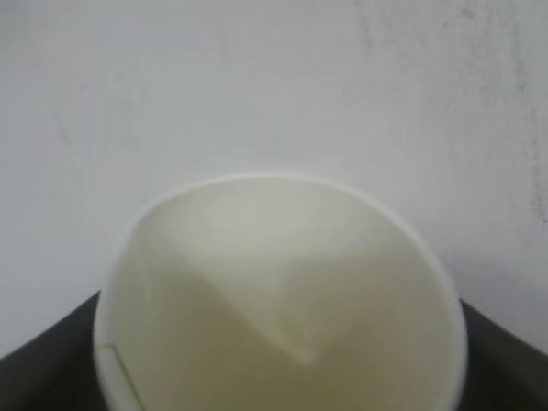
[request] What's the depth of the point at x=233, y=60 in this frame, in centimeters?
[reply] Maybe 15.1cm.
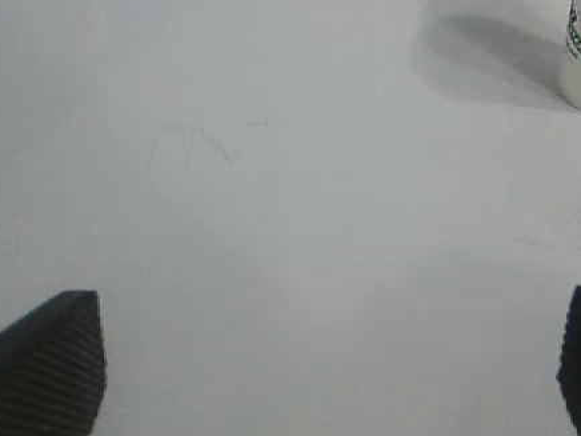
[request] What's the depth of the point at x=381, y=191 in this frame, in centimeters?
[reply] Maybe 44.2cm.
